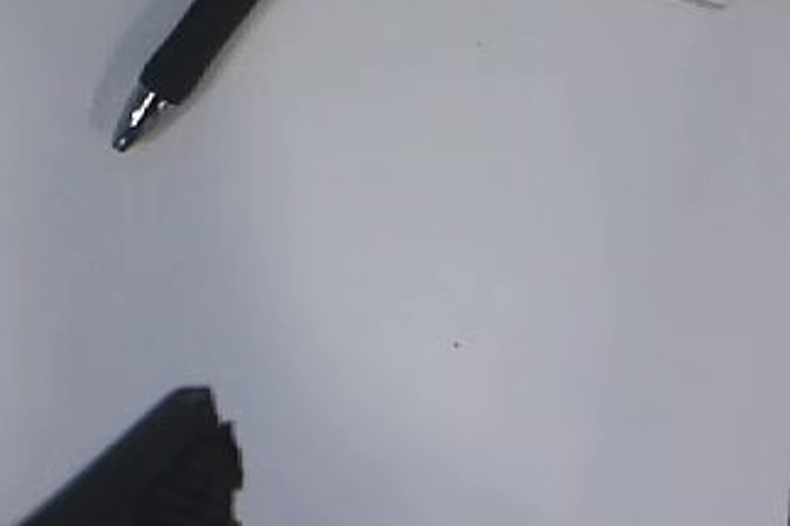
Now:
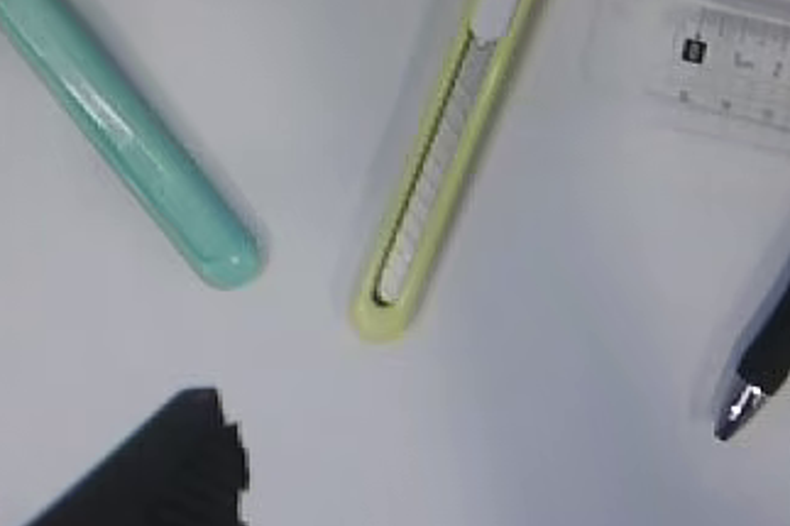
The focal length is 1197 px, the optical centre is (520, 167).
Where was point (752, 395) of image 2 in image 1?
[154, 102]
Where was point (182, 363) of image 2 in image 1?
out of view
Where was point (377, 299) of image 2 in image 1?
out of view
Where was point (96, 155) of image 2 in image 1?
out of view
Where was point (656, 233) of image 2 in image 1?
out of view
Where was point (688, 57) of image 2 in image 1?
out of view
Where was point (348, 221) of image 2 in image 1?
out of view
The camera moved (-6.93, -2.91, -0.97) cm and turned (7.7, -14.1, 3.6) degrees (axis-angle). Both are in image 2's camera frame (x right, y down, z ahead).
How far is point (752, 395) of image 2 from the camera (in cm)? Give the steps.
In image 1: (154, 102)
Lens distortion: small
Corrected for the turn = (154, 102) rotated by (-7.7, 14.1, -3.6) degrees = (461, 276)
Shift in x = 461 − 752 = -291 px
Pixels from centre = 461 − 520 = -59 px
Depth = (focal length × move right − pixels from centre × move ahead) / shift = (1197 × (-6.93) − (-59) × (-0.97)) / (-291) = (-8295.21 − 57.23) / (-291) = -8352.44 / (-291) = 28.7 cm
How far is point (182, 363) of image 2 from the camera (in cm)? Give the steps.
In image 1: out of view, so can't triangulate
Estimated depth ≈ 31.4 cm
